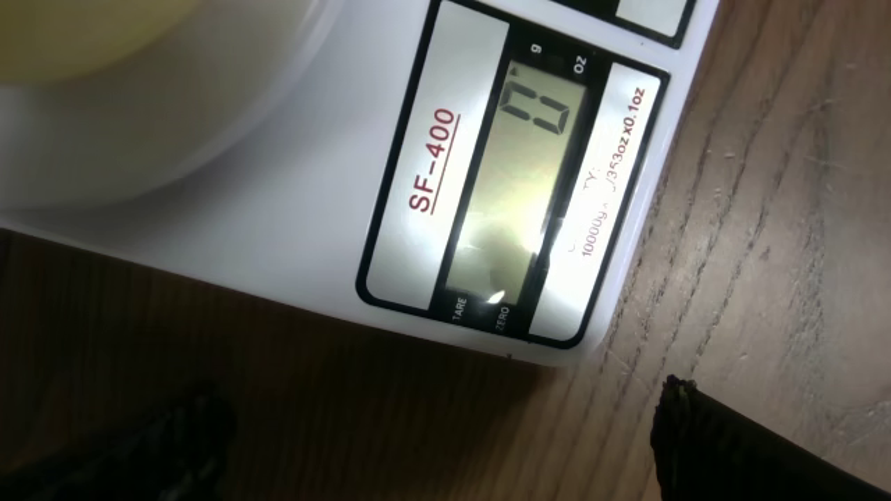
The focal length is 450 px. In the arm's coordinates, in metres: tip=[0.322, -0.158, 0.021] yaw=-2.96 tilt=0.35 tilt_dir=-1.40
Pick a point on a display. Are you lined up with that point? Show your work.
Display: pixel (539, 103)
Spot straight below the gripper: (445, 360)
Error right in the picture ≈ 0.021 m
Error up in the picture ≈ 0.065 m
Picture right, in the arm's axes = (cos(yaw), sin(yaw)) = (cos(-2.96), sin(-2.96)) = (-0.984, -0.181)
Picture up, in the arm's axes = (-sin(yaw), cos(yaw)) = (0.181, -0.984)
Move = error right × picture right + error up × picture up = 0.021 × (-0.984, -0.181) + 0.065 × (0.181, -0.984) = (-0.009, -0.068) m
New position = tip + move = (0.322, -0.158) + (-0.009, -0.068) = (0.313, -0.226) m
Length of the move = √((-0.009)² + (-0.068)²) = 0.069 m
Lined up (within 0.02 m)? 0.069 ≥ 0.02, so no
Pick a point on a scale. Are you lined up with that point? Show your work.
Scale: pixel (422, 209)
Spot straight below the gripper: (445, 360)
Error right in the picture ≈ -0.005 m
Error up in the picture ≈ 0.042 m
Picture right, in the arm's axes = (cos(yaw), sin(yaw)) = (cos(-2.96), sin(-2.96)) = (-0.984, -0.181)
Picture up, in the arm's axes = (-sin(yaw), cos(yaw)) = (0.181, -0.984)
Move = error right × picture right + error up × picture up = -0.005 × (-0.984, -0.181) + 0.042 × (0.181, -0.984) = (0.013, -0.040) m
New position = tip + move = (0.322, -0.158) + (0.013, -0.040) = (0.335, -0.198) m
Length of the move = √(0.013² + (-0.040)²) = 0.042 m
Lined up (within 0.02 m)? 0.042 ≥ 0.02, so no
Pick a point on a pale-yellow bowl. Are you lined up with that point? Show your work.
Pale-yellow bowl: pixel (66, 36)
Spot straight below the gripper: (445, 360)
Error right in the picture ≈ -0.065 m
Error up in the picture ≈ 0.071 m
Picture right, in the arm's axes = (cos(yaw), sin(yaw)) = (cos(-2.96), sin(-2.96)) = (-0.984, -0.181)
Picture up, in the arm's axes = (-sin(yaw), cos(yaw)) = (0.181, -0.984)
Move = error right × picture right + error up × picture up = -0.065 × (-0.984, -0.181) + 0.071 × (0.181, -0.984) = (0.077, -0.058) m
New position = tip + move = (0.322, -0.158) + (0.077, -0.058) = (0.399, -0.216) m
Length of the move = √(0.077² + (-0.058)²) = 0.096 m
Lined up (within 0.02 m)? 0.096 ≥ 0.02, so no
